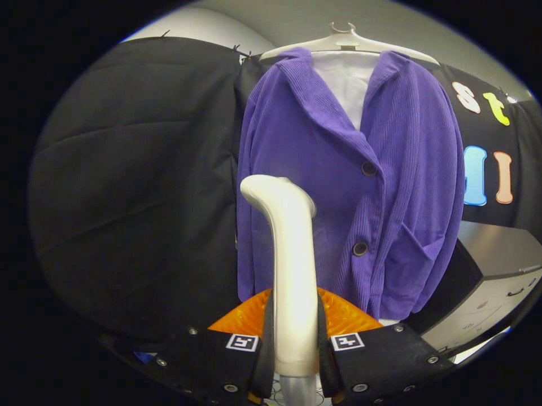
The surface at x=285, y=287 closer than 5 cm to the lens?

no

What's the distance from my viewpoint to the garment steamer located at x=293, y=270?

About 11.2 cm from the camera.

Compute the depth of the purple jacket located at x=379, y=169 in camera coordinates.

Maybe 18.6 cm.

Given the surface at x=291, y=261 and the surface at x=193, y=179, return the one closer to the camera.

The surface at x=291, y=261 is nearer.

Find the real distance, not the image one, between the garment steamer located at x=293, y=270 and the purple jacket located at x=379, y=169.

Around 16.6 cm, point to point.

